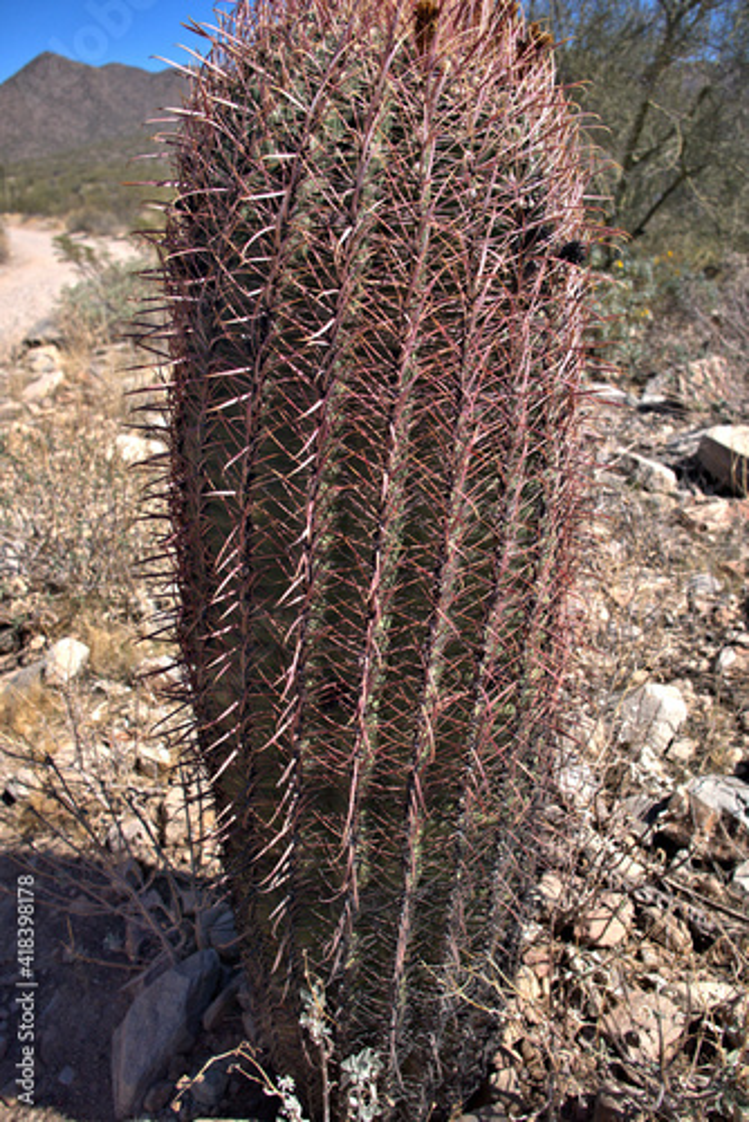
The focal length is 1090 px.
**Question:** Tell me which of the rock at x=644, y=1026 and the point at x=236, y=615 sits nearer to the lens.
**Answer:** The point at x=236, y=615.

**Question:** Tell me which of the small plant at x=99, y=295 and the point at x=303, y=849 sits nearer to the lens.
**Answer:** The point at x=303, y=849.

**Question:** please estimate depth for the point at x=436, y=927
Roughly is fine. Write numbers in words.
**Answer:** One hundred seven centimetres.

**Question:** is the camera less than 58 centimetres away from the point at x=469, y=483
Return a boolean.
**Answer:** False

**Question:** For the log: distance between the small plant at x=99, y=295 and the rock at x=644, y=1026? Roughly is fine. Write numbers in words.
**Answer:** Four hundred eight centimetres.

